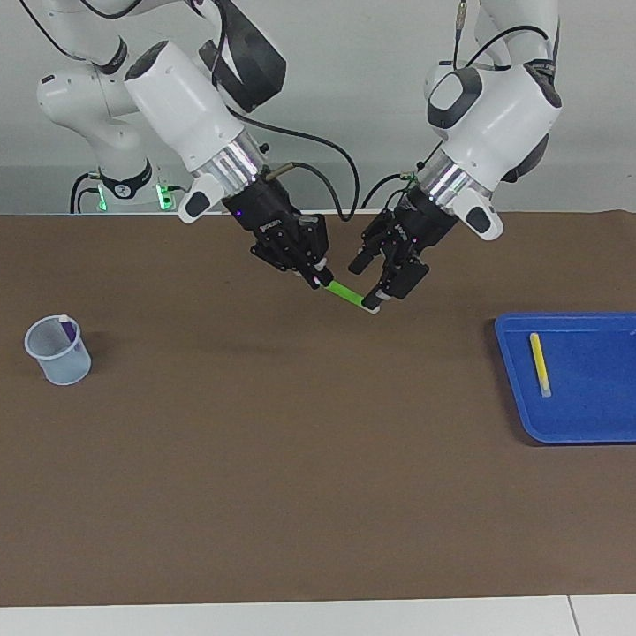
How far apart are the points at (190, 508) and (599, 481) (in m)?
0.67
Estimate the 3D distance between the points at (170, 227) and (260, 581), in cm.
75.8
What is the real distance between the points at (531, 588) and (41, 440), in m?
0.81
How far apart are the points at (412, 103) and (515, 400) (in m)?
0.54
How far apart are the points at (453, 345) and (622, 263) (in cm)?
45.5
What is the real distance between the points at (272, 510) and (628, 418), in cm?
64.5
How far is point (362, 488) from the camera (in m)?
0.88
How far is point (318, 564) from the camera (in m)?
0.81
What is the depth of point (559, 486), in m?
0.88
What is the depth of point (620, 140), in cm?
190.1
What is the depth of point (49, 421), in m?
0.94
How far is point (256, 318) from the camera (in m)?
1.07
